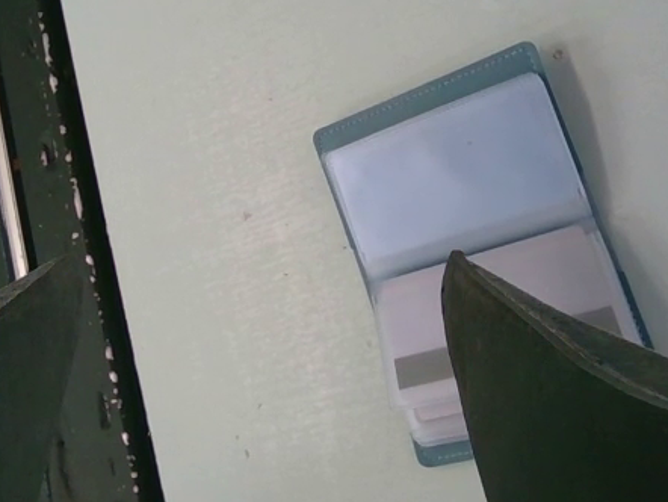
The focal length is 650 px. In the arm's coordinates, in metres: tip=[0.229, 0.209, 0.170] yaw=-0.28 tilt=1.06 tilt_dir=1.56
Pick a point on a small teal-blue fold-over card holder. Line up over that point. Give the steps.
Small teal-blue fold-over card holder: at (467, 162)
Where the gripper would land: (405, 272)
Gap right in the image ≈ 0.028 m
Gap up in the image ≈ 0.046 m
Image right, in the arm's axes = (cos(yaw), sin(yaw)) = (cos(-0.28), sin(-0.28)) = (0.961, -0.276)
Image up, in the arm's axes = (-sin(yaw), cos(yaw)) = (0.276, 0.961)
Move = gap right * image right + gap up * image up = 0.028 * (0.961, -0.276) + 0.046 * (0.276, 0.961) = (0.040, 0.036) m
Goal = tip + move = (0.229, 0.209) + (0.040, 0.036) = (0.269, 0.245) m
Distance to move = sqrt(0.040^2 + 0.036^2) = 0.054 m
Lined up before moving (within 0.02 m)? 0.054 >= 0.02, so no
